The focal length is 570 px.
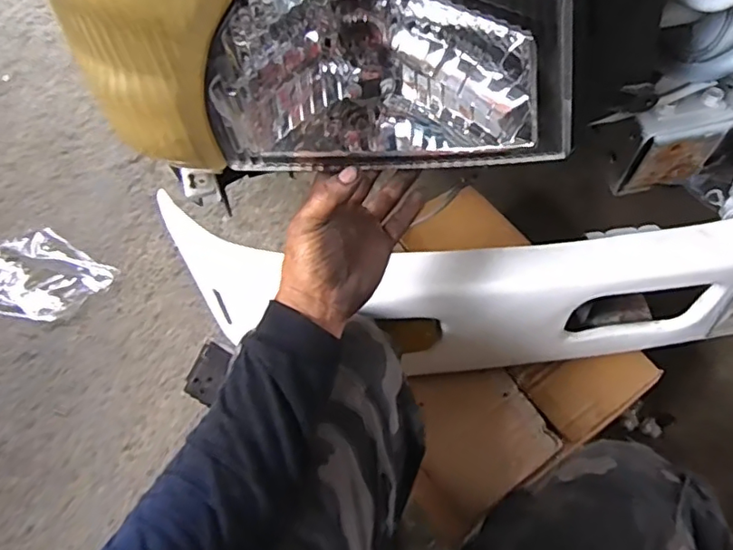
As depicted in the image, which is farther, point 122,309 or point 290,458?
point 122,309

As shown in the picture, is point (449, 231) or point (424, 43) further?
point (449, 231)

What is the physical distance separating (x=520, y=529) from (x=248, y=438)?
268mm

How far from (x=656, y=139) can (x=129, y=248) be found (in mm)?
944

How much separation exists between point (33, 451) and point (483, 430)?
704 millimetres

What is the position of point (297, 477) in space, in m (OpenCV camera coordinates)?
(-0.049, 0.143, 0.426)

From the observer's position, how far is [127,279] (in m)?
1.098

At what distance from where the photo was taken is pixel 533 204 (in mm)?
1121

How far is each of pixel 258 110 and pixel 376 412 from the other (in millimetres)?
286

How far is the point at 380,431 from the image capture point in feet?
1.757

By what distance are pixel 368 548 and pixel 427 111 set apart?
388 mm

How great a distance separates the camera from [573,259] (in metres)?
0.634

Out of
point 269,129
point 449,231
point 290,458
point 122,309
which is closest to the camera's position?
point 290,458

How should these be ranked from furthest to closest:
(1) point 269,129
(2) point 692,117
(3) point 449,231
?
(3) point 449,231 → (2) point 692,117 → (1) point 269,129

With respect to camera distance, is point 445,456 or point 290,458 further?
point 445,456

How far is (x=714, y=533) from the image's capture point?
513 millimetres

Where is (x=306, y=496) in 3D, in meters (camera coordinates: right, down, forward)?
(-0.048, 0.177, 0.482)

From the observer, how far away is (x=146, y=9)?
0.323 metres

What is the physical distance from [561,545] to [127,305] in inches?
33.36

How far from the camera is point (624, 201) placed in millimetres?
1092

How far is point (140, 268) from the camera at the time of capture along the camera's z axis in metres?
1.112

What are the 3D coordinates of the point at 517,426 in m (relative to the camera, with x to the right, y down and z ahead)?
(0.196, 0.193, 0.760)

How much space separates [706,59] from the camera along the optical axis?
0.509 m
